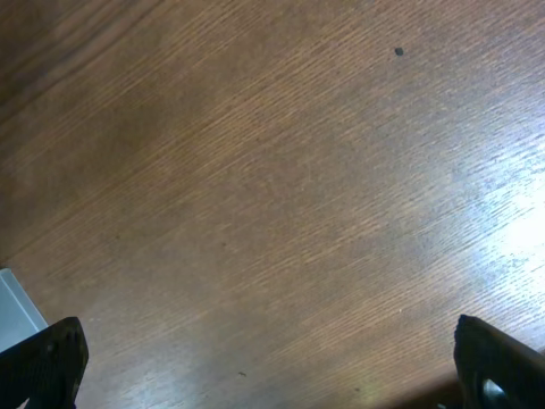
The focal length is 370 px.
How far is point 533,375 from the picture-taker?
0.226ft

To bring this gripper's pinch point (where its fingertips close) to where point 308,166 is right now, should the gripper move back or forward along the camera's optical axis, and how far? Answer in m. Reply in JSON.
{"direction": "forward", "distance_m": 0.133}

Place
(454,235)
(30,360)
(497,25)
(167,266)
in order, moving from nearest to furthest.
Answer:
1. (30,360)
2. (497,25)
3. (454,235)
4. (167,266)

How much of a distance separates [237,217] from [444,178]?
128 mm

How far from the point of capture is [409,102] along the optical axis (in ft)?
0.701

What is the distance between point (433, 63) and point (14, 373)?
0.743ft

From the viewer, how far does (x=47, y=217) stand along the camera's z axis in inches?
9.90

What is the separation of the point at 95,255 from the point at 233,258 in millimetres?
98

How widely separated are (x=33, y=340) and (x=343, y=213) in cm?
18.3

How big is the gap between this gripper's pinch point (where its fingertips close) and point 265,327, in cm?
16.8

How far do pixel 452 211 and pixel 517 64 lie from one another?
8.8cm

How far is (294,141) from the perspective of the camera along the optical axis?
0.225m

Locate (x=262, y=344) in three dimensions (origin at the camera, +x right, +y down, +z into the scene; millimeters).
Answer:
(-7, 98, 258)

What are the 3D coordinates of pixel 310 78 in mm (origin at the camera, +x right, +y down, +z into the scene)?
(22, -73, 215)

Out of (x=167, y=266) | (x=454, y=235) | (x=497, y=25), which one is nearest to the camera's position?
(x=497, y=25)

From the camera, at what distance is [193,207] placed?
0.788ft

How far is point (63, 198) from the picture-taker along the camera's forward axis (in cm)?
24.7

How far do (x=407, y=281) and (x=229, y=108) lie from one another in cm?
15.6

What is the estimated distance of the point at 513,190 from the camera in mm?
220

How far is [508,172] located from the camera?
0.218 metres

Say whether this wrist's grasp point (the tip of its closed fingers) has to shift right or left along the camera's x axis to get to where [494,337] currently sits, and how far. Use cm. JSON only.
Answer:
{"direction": "right", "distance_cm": 5.1}

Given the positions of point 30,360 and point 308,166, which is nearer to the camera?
point 30,360

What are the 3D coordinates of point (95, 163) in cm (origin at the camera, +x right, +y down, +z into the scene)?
(-11.7, -2.7, 23.9)

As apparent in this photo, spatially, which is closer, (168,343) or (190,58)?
(190,58)

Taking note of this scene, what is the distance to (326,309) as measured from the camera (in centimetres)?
24.8

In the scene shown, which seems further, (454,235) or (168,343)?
(168,343)

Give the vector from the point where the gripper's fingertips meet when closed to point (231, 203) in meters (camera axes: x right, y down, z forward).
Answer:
(-0.024, -0.035, 0.142)
